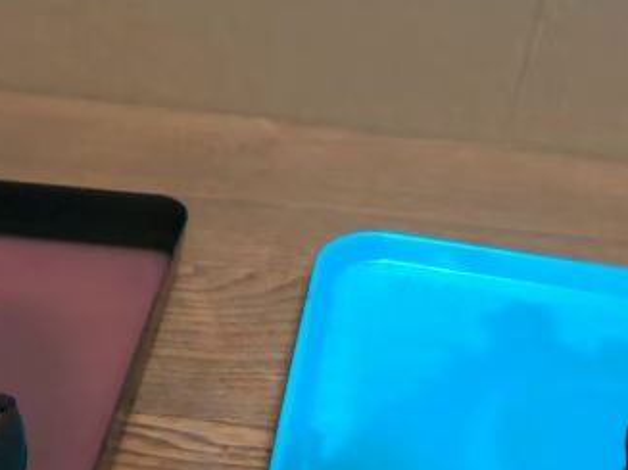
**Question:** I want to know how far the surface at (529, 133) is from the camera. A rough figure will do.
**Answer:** 24 inches

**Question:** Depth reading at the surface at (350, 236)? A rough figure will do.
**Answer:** 16 inches

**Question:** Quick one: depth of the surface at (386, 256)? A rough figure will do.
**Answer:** 16 inches

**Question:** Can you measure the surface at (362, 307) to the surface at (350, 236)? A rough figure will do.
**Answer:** 2 inches

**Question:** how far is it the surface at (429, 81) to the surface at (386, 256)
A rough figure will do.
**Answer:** 10 inches

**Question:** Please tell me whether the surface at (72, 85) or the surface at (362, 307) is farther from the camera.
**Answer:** the surface at (72, 85)

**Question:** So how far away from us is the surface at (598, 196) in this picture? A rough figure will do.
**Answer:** 21 inches

